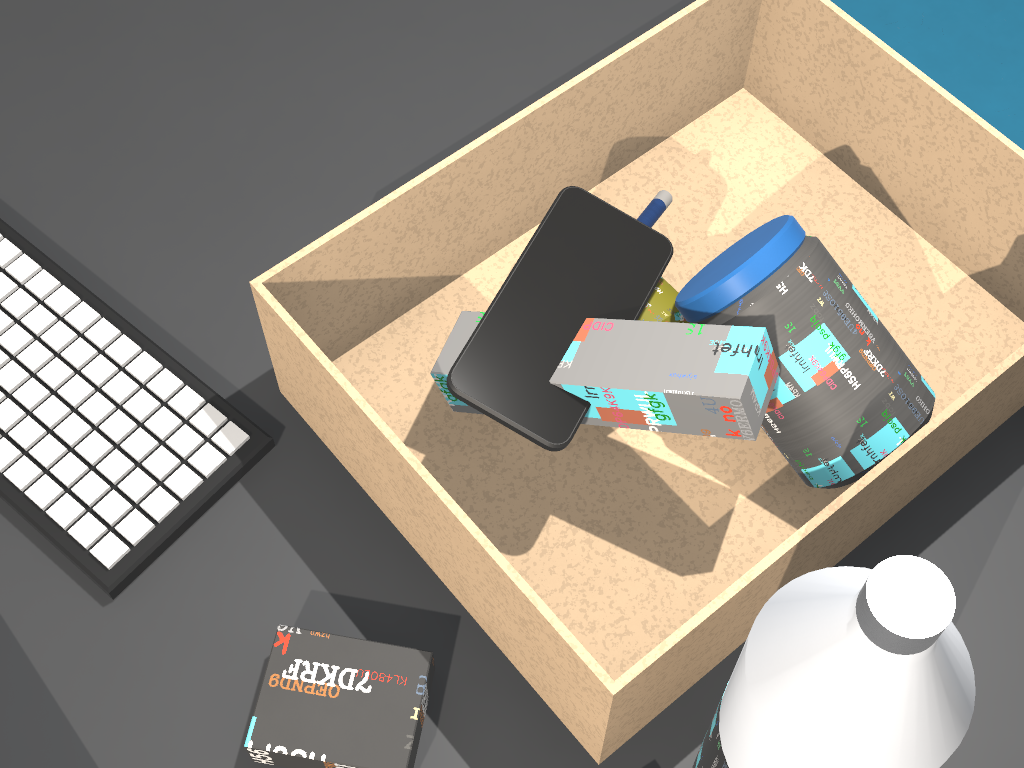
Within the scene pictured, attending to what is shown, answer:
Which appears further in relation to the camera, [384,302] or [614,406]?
[384,302]

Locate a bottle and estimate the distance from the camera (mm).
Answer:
(848, 675), 493 mm

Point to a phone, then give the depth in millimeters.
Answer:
(550, 311), 777 millimeters

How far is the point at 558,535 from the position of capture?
816 mm

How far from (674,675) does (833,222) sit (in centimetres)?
36.0

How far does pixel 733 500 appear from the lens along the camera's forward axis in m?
0.828

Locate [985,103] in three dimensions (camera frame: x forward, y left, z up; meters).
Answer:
(1.932, -0.655, 0.388)

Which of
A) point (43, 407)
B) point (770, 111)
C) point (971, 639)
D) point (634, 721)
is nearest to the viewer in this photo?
point (634, 721)

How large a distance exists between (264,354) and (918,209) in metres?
0.433

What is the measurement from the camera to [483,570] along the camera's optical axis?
711 mm

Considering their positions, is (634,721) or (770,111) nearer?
(634,721)

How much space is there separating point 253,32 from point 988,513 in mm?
609

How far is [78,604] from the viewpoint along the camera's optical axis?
0.797m

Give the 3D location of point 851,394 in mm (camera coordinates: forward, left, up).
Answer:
(756, -184, -6)

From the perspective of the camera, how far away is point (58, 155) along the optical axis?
96.2 cm

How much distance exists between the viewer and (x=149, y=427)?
2.741ft

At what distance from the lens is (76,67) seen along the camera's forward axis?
3.290ft

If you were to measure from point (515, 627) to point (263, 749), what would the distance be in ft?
0.477

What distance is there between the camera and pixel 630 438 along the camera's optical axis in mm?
849
